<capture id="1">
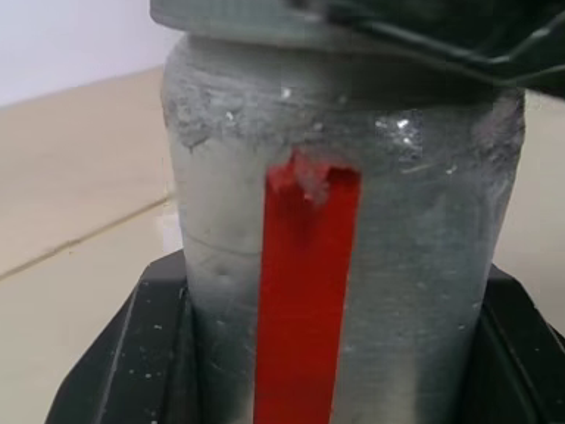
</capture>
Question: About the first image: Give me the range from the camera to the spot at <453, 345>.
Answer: roughly 7.1 cm

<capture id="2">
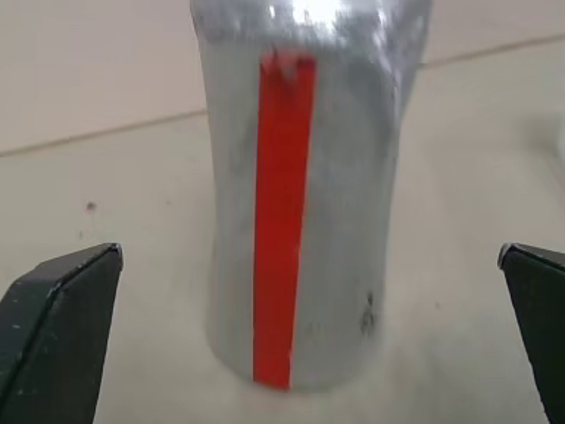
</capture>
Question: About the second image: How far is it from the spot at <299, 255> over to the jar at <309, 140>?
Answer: roughly 3.1 cm

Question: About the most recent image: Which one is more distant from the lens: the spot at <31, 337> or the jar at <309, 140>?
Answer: the jar at <309, 140>

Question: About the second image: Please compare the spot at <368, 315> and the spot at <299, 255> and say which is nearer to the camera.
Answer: the spot at <299, 255>

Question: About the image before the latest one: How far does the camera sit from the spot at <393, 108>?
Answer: roughly 5.7 cm

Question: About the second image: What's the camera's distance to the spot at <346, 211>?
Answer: roughly 13.4 cm

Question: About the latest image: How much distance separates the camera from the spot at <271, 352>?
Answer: roughly 16.0 cm

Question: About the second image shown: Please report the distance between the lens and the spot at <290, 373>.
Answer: roughly 16.3 cm

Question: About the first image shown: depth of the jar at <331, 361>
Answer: roughly 6.3 cm

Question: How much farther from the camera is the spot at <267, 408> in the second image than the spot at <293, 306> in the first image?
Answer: 10.4 cm

